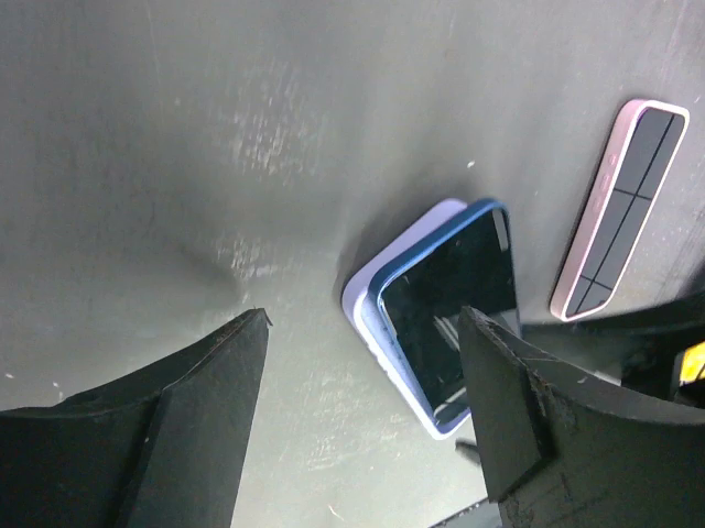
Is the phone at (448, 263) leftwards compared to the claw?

No

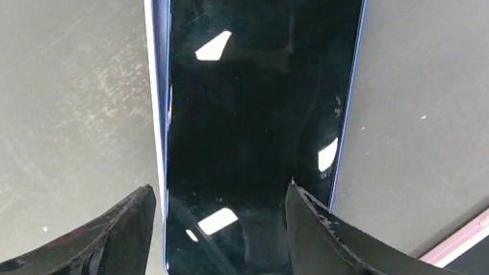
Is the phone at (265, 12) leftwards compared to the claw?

No

